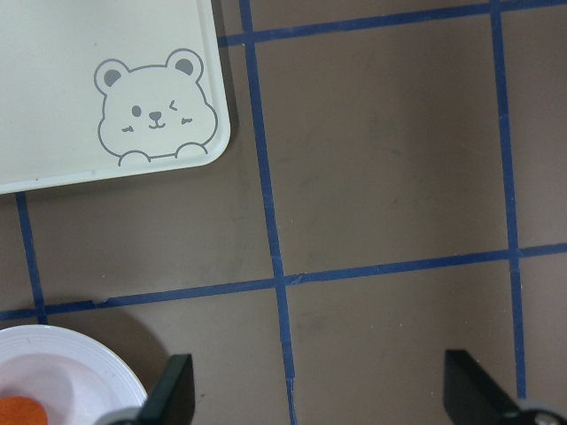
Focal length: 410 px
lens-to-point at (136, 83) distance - 16 inches.
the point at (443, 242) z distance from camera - 16 inches.
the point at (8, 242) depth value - 16 inches.
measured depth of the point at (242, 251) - 16 inches.
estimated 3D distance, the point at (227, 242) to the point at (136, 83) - 7 inches.
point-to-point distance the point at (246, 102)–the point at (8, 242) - 11 inches.
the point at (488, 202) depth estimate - 16 inches.
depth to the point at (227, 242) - 16 inches.
